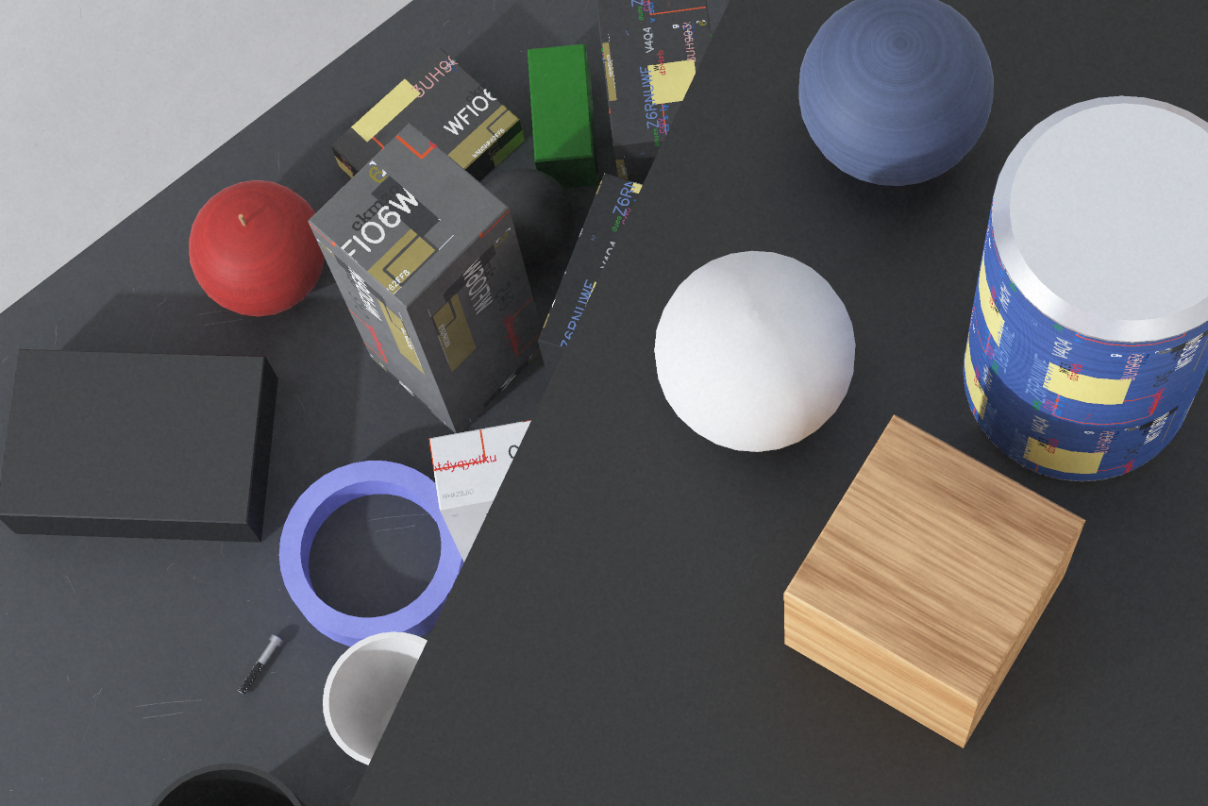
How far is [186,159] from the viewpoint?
6.182 feet

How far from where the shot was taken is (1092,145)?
62.1 centimetres

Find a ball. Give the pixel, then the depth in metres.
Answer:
(896, 90), 0.705 metres

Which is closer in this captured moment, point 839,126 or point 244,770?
point 839,126

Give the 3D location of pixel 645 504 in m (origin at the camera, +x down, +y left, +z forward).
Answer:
(0.029, -0.012, 0.727)

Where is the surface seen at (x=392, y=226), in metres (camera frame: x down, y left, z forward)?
(-0.086, 0.103, 1.212)

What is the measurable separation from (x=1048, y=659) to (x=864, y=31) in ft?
0.606

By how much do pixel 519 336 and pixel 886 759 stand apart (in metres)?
0.676

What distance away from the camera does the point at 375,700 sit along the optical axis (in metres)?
1.308

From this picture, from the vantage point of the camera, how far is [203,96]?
1.832m

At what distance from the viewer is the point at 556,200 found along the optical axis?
137.1 centimetres

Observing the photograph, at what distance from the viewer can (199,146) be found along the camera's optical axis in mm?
1884

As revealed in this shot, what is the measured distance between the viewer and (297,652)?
1.347 metres

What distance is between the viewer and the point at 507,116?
1.411 meters

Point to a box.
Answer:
(431, 277)

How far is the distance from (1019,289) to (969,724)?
12.5cm

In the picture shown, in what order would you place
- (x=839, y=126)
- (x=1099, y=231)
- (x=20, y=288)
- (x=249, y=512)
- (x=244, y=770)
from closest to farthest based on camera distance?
1. (x=1099, y=231)
2. (x=839, y=126)
3. (x=244, y=770)
4. (x=249, y=512)
5. (x=20, y=288)

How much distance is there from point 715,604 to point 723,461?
0.140ft

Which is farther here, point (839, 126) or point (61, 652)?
point (61, 652)
